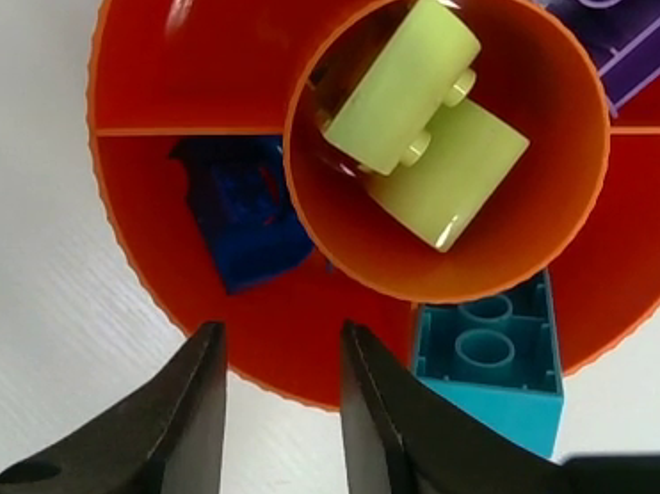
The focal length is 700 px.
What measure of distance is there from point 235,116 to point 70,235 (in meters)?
0.120

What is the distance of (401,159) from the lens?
0.152m

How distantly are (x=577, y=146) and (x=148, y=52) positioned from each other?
111 millimetres

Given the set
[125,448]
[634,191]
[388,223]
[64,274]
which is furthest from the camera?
[64,274]

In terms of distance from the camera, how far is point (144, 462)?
0.075m

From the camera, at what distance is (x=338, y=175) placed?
6.52 inches

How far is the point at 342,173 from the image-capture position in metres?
0.168

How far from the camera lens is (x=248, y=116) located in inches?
6.45

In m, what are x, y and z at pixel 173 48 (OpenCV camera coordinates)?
(-0.049, -0.062, 0.217)

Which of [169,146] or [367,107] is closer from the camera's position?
[367,107]

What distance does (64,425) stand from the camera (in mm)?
283

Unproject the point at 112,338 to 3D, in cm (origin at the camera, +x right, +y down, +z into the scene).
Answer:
(-8.5, 3.6, 27.1)

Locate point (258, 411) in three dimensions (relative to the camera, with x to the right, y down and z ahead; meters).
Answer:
(-0.029, 0.067, 0.286)

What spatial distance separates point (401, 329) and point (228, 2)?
0.379 ft

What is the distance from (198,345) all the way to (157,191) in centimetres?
7.3

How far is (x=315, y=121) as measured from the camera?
14.0 cm

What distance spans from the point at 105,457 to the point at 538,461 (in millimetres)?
48

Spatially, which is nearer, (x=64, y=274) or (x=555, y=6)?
(x=555, y=6)

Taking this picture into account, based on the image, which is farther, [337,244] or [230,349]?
[230,349]

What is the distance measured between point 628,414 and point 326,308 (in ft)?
0.523

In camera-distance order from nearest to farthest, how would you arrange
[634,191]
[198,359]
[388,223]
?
[198,359]
[388,223]
[634,191]

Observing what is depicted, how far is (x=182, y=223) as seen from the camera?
7.70 inches

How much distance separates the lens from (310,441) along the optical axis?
0.958 feet
